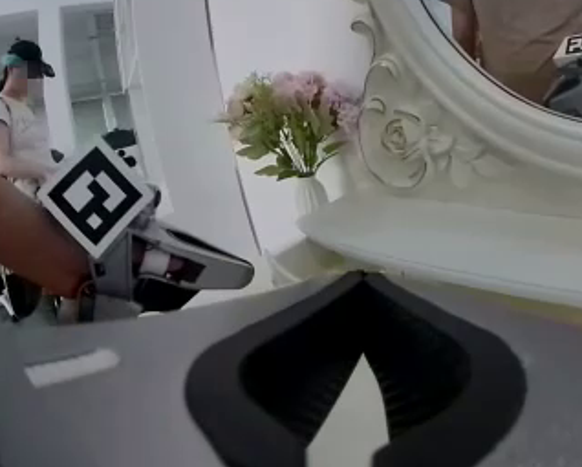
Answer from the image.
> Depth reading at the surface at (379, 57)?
About 290 mm.
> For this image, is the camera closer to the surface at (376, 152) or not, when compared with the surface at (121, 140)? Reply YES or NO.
YES.
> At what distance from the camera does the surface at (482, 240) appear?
About 238 mm.
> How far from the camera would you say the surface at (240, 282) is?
About 282 mm.
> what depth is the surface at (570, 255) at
About 169 mm.
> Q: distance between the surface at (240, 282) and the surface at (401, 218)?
About 199 mm.
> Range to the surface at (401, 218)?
About 330 mm.
